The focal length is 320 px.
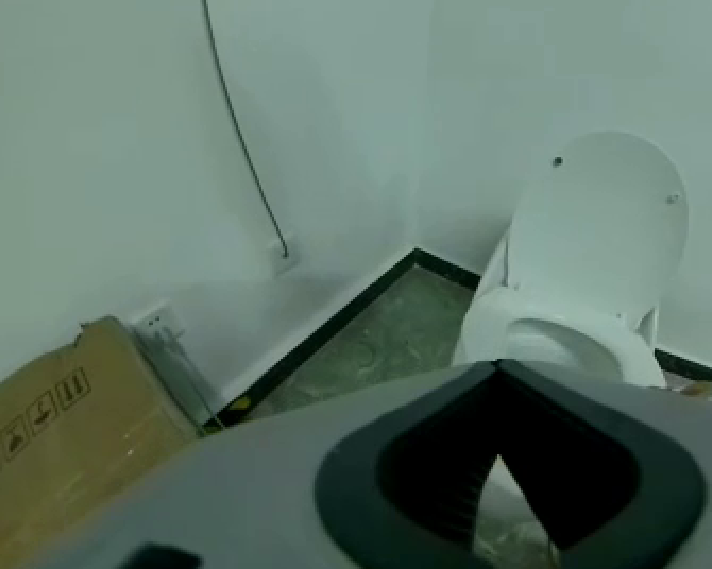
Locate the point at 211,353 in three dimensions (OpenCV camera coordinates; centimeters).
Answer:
(-35.2, 17.0, 82.4)

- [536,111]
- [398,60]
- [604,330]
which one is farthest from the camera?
[398,60]

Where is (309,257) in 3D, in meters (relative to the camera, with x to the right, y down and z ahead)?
(-0.129, -0.071, 0.926)

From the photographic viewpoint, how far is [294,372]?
1.056 metres

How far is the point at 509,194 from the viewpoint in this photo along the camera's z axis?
2.955 feet

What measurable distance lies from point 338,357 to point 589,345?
75.5 centimetres

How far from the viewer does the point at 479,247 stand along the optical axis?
1.109m

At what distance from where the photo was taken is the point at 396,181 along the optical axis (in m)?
1.046

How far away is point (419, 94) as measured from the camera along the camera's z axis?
896mm

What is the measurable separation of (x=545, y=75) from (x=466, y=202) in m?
0.508

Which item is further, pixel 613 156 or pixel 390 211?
pixel 390 211

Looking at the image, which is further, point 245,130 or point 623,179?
point 245,130

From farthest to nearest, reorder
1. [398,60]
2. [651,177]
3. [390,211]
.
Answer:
[390,211], [398,60], [651,177]

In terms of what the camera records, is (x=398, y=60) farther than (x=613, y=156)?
Yes

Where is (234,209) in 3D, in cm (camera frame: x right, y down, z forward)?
(-26.0, -14.9, 69.6)

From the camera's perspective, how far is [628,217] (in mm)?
453

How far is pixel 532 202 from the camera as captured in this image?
1.858ft

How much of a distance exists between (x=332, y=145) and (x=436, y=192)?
0.475 metres

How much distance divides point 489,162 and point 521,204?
382 millimetres

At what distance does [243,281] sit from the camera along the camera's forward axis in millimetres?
805

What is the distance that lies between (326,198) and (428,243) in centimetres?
55.8

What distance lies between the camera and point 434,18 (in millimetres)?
739

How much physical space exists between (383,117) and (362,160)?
0.139m
